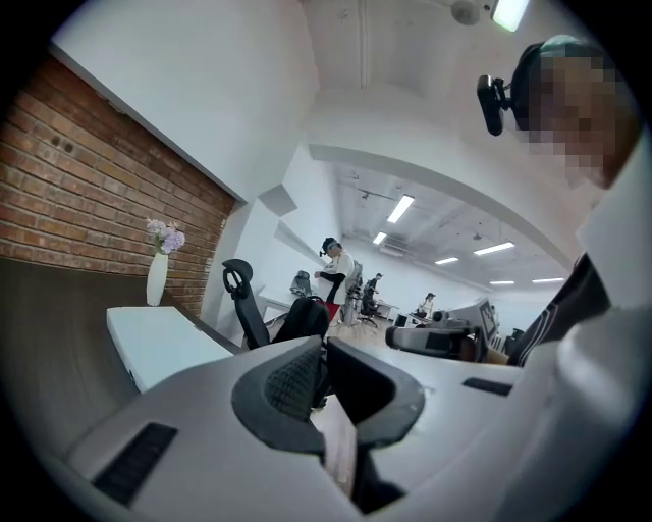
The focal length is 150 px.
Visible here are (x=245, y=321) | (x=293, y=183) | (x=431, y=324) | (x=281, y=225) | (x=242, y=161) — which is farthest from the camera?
(x=281, y=225)

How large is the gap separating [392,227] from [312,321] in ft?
13.86

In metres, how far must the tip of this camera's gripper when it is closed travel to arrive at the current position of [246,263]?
0.82

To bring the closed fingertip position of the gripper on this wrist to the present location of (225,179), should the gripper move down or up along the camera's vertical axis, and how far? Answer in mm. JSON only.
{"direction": "up", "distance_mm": 560}

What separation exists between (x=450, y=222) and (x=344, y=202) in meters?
2.74

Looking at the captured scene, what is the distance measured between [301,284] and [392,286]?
3.18 m

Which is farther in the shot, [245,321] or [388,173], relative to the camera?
[388,173]

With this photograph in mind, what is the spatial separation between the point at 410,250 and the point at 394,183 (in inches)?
108.35

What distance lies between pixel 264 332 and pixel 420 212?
388.5cm

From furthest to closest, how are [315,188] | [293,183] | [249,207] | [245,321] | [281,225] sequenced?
1. [315,188]
2. [281,225]
3. [293,183]
4. [249,207]
5. [245,321]

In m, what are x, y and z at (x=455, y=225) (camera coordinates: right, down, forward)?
(3.172, -0.837, 3.057)

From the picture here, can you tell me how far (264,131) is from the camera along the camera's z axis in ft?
3.00

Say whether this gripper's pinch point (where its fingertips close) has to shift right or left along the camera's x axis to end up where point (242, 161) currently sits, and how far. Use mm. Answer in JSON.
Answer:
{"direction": "left", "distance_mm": 575}

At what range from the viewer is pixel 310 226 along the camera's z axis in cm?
246.1

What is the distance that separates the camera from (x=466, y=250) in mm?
3627

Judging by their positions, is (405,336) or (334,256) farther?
(334,256)

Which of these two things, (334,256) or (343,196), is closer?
(334,256)

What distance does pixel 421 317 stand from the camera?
3983 millimetres

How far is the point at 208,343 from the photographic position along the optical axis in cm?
34.2

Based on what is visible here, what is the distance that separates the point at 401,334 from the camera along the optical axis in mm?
171

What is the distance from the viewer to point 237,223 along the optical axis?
1.06m

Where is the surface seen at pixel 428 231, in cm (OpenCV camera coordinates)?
(287.9, -79.1, 382.5)

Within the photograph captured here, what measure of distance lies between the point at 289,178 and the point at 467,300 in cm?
649.1

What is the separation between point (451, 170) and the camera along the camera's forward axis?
1.00 metres

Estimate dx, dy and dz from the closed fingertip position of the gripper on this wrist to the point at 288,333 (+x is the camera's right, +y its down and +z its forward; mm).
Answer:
(-259, 448, 858)

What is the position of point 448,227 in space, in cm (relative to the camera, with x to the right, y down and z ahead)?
(312.5, -82.0, 326.6)

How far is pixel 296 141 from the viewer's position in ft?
3.57
